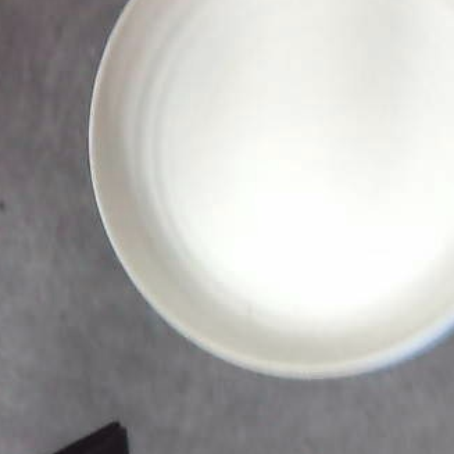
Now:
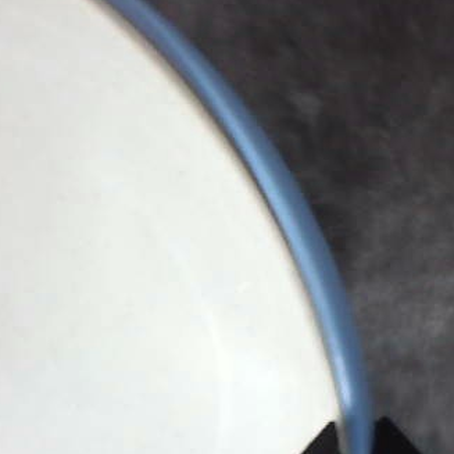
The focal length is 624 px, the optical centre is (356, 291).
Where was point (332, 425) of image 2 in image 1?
on the gripper
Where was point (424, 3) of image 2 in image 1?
out of view
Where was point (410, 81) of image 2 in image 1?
out of view
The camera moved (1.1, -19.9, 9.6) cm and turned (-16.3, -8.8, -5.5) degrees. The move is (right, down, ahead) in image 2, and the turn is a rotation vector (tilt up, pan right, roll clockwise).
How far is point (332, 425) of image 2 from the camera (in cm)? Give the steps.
Same point in image 1: it moves with the camera, so can't triangulate
Depth ≈ 11.7 cm
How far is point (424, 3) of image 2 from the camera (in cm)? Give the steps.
Same point in image 1: out of view, so can't triangulate
Depth ≈ 14.8 cm
